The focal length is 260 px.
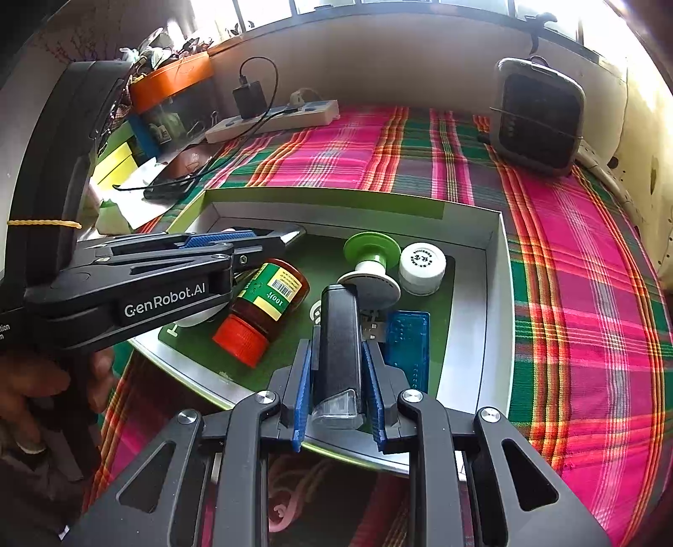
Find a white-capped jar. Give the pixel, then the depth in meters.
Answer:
[423,267], 0.137 meters

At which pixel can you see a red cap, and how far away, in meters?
[241, 340], 0.122 meters

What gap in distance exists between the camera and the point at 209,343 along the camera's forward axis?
151 millimetres

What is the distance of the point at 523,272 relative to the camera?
0.148m

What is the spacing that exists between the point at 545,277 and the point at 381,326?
0.424ft

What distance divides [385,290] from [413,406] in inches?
2.61

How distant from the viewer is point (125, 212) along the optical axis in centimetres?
22.9

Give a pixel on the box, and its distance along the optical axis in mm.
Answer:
(496,295), 122 mm

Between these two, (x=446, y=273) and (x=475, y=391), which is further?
(x=446, y=273)

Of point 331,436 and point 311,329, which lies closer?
point 331,436

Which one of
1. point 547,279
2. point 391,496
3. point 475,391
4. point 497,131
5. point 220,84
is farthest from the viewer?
point 220,84

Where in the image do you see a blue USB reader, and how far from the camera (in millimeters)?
(406, 341), 119 millimeters

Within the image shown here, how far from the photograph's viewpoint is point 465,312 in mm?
137

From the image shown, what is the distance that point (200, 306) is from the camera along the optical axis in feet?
0.274

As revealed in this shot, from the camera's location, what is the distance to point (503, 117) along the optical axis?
0.200m

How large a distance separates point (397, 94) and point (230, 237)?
0.435 meters

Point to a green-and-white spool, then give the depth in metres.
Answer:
(370, 265), 0.133 metres

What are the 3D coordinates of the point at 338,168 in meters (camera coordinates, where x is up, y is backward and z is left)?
(0.120, -0.254, -0.004)

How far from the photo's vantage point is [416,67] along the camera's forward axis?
0.326m

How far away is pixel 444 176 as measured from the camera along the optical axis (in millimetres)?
224

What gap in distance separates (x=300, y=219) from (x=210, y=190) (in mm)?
96

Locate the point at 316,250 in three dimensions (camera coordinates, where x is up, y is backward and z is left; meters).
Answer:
(0.023, -0.184, 0.013)
